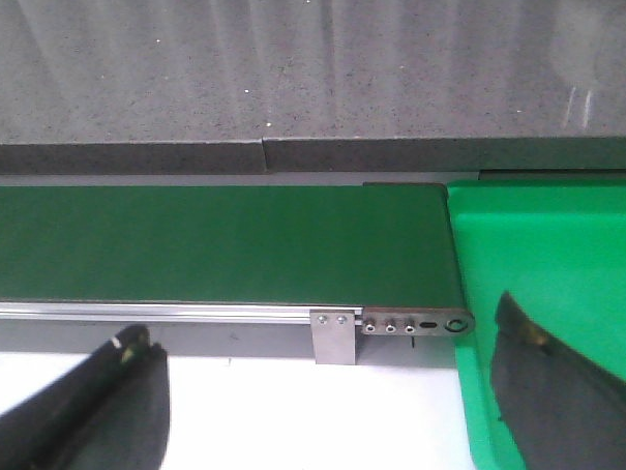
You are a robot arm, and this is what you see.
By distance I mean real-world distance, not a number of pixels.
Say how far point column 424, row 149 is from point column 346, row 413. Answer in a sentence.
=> The 3D distance between point column 424, row 149 and point column 346, row 413 comes to 262 mm.
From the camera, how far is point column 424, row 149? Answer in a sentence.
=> Point column 424, row 149 sits 506 mm from the camera.
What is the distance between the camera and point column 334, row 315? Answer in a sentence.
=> Seen from the camera, point column 334, row 315 lies at a depth of 380 mm.
